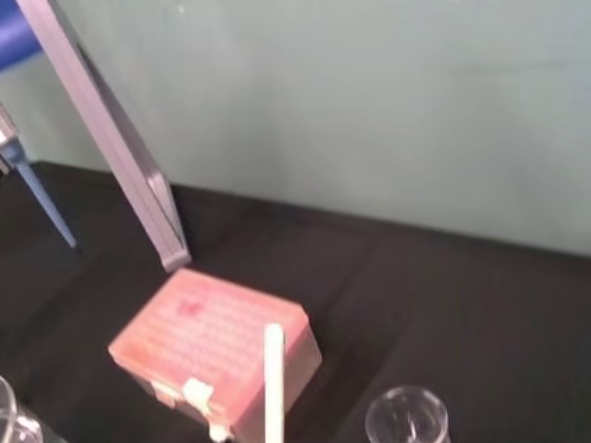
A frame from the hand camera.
Pixel (530, 231) and pixel (252, 123): which is further from the camera? Answer: Pixel (252, 123), by depth.
Determine whether pixel (295, 57) or pixel (99, 347) is closer to the camera. Answer: Pixel (99, 347) is closest.
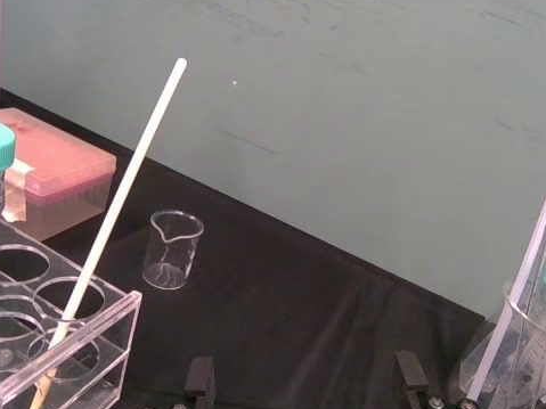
The rack at pixel (108, 353) and pixel (13, 223): which is further from the camera? Answer: Pixel (13, 223), by depth.
Determine whether pixel (159, 7) or pixel (144, 190) is closer to the camera. Answer: Pixel (144, 190) is closest.
